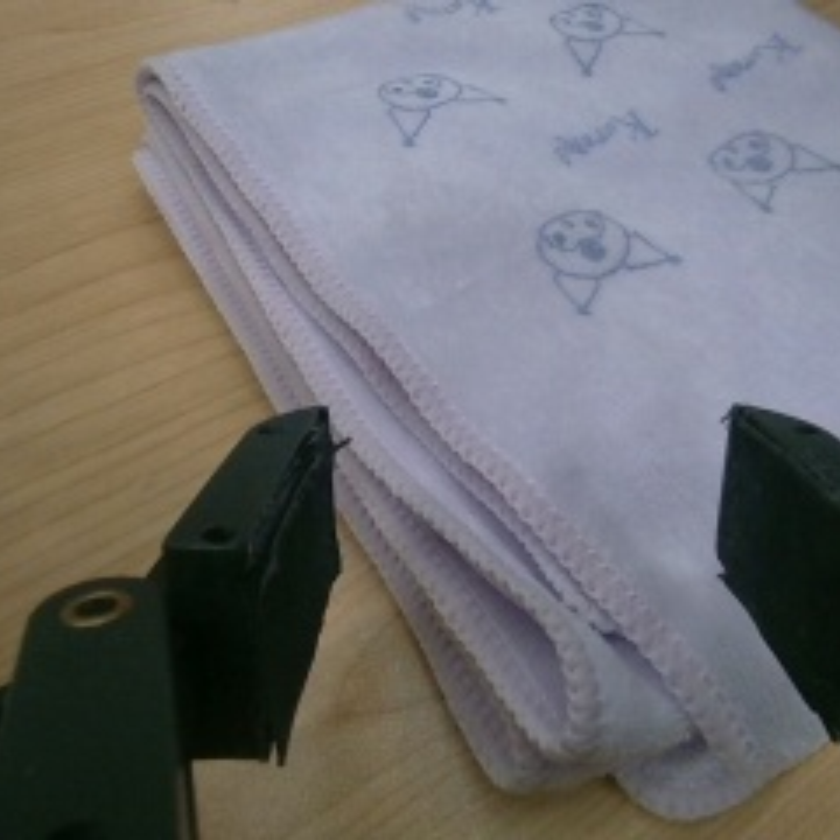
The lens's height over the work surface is 14cm.
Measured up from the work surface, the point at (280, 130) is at 3cm.
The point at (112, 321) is 0cm above the work surface.
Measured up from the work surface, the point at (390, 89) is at 3cm.
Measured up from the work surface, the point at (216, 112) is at 3cm.
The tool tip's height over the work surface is 4cm.
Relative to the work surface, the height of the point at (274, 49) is 3cm.
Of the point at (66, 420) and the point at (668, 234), the point at (668, 234) is higher.
